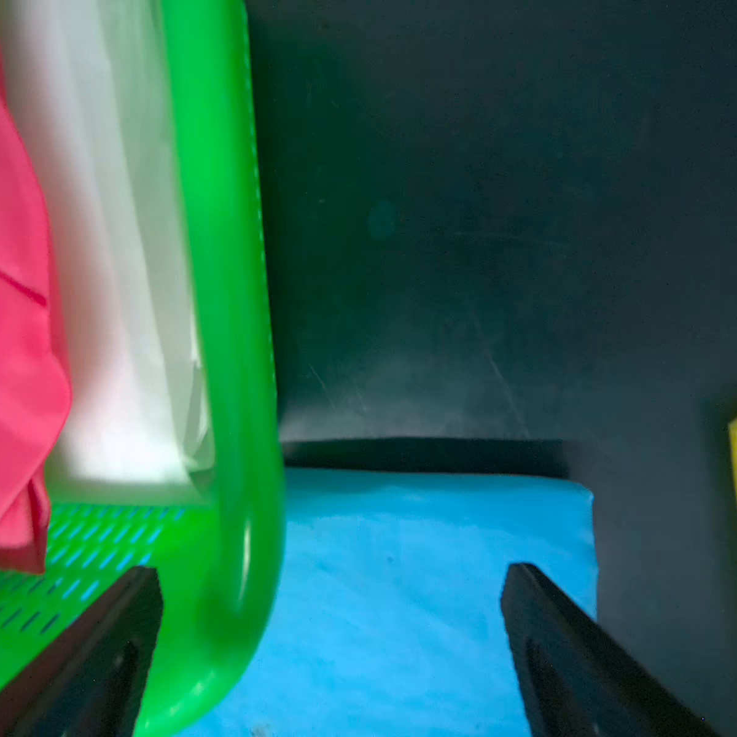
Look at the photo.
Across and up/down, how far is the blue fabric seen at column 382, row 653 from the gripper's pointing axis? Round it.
2 centimeters to the right / 8 centimeters down

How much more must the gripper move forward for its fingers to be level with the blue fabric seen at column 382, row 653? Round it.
4 centimeters

